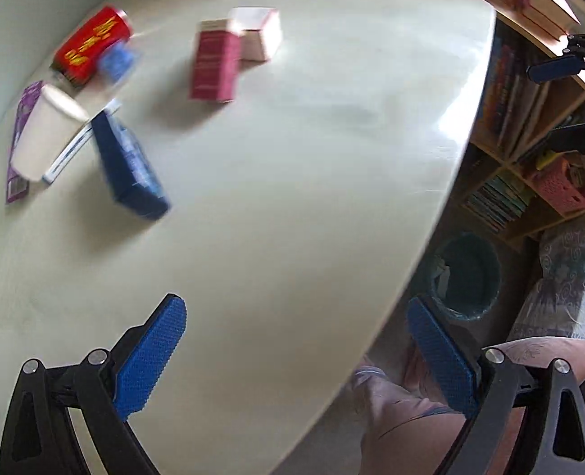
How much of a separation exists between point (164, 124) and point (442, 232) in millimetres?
971

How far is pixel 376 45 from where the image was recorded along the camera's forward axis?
210mm

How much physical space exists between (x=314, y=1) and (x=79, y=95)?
0.304 metres

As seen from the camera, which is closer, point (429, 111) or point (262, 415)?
point (262, 415)

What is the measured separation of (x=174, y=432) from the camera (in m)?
0.159

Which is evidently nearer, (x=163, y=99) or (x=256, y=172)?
(x=256, y=172)

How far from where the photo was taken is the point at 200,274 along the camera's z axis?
0.594 feet

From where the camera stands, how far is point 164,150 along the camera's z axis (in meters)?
0.202

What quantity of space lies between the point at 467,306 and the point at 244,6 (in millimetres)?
863

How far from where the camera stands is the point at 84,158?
0.209 m

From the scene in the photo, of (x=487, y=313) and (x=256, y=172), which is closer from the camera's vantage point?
(x=256, y=172)

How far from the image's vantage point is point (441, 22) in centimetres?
21.6

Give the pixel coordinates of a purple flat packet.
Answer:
[27, 103]

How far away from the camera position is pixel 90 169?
0.675 ft

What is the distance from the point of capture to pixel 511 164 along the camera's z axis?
54.9cm

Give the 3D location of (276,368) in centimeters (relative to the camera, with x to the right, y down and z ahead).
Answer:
(-1.1, 8.6, 16.6)

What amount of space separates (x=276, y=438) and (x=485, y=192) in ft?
2.994

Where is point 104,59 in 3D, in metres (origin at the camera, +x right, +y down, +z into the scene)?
(-0.213, -0.196, 0.209)
